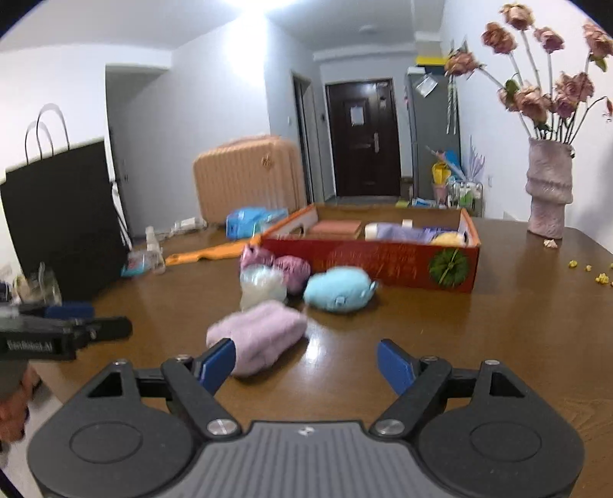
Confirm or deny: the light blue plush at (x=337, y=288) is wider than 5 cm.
yes
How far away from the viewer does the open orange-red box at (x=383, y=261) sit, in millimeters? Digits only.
380
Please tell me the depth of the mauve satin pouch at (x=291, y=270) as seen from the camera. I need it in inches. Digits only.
15.5
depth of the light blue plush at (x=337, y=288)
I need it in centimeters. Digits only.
34.4
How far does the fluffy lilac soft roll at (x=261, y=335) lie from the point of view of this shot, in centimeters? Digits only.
26.6
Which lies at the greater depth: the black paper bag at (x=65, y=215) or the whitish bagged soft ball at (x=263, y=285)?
black paper bag
